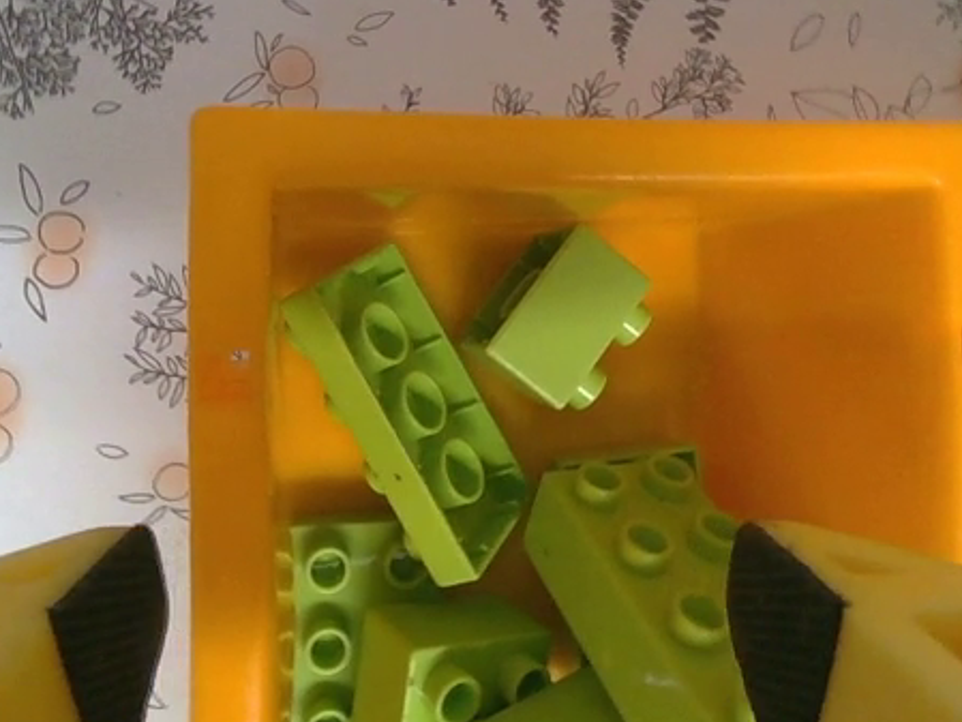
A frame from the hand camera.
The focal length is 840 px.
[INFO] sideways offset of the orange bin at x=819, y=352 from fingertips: 2.8 in to the right.
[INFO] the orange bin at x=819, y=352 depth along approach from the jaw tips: 2.4 in.
